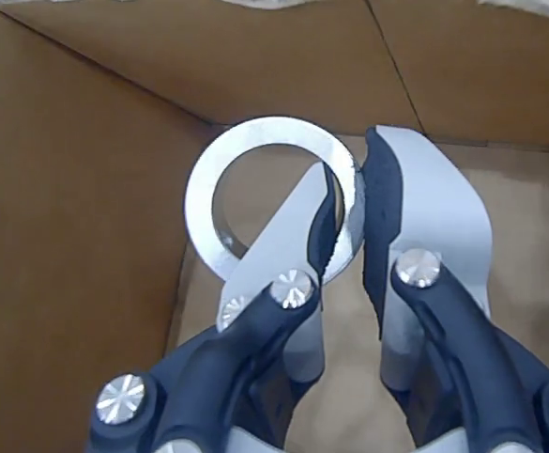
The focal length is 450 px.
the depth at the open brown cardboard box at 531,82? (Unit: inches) 5.5in.
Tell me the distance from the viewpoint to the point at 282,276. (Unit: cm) 9.0cm.
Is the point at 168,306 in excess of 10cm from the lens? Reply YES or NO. YES.
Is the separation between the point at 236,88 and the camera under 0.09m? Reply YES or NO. NO.
